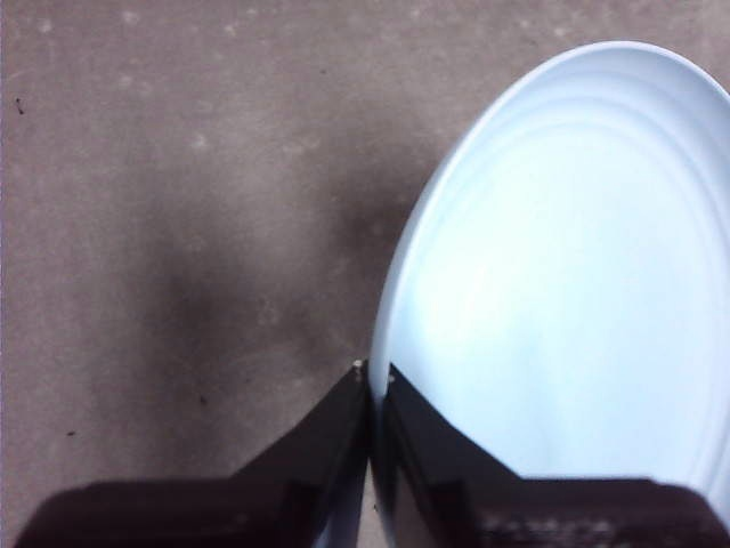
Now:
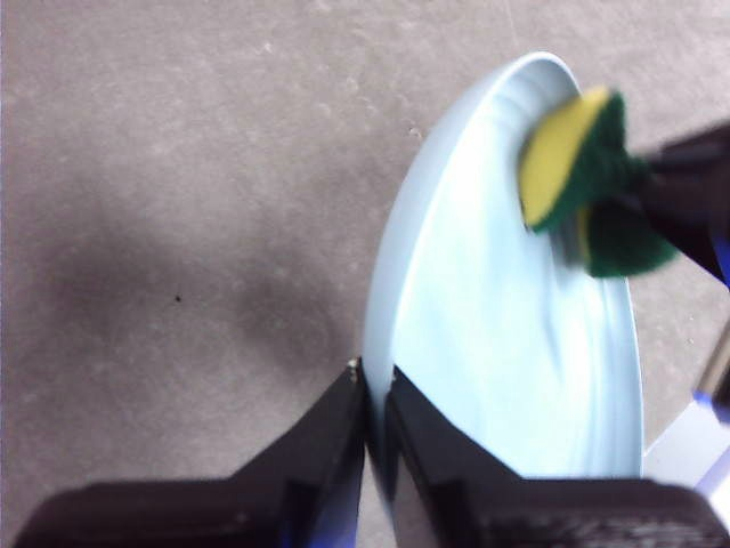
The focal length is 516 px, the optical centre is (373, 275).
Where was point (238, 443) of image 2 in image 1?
hidden
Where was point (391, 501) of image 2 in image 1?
on the gripper
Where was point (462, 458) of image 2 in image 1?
on the gripper
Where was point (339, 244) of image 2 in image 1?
hidden
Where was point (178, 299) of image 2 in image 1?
hidden
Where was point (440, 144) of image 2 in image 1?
moved
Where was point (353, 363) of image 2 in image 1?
on the gripper
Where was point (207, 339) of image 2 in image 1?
hidden
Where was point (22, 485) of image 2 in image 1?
hidden
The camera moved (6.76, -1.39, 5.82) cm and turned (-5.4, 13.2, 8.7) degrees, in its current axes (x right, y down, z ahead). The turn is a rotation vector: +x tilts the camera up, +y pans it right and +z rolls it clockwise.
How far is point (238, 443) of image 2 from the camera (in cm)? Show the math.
Match in image 1: hidden, so can't triangulate
Depth ≈ 29.3 cm
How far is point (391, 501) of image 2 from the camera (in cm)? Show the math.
Match in image 1: it moves with the camera, so can't triangulate
Depth ≈ 10.7 cm
